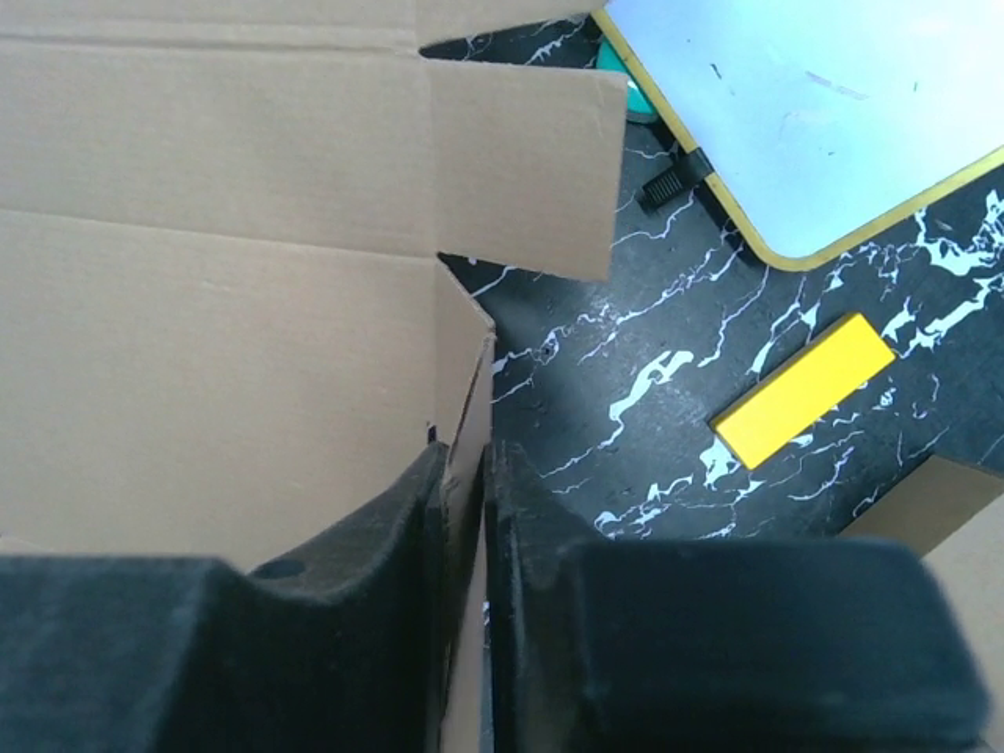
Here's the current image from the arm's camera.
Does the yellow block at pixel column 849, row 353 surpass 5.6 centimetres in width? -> No
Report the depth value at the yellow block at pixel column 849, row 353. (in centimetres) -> Close to 29.3 centimetres.
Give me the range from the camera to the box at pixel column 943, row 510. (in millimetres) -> Somewhere near 268 millimetres.
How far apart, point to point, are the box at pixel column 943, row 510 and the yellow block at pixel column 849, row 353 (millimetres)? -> About 79 millimetres apart.
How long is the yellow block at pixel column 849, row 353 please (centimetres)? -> About 8.7 centimetres.
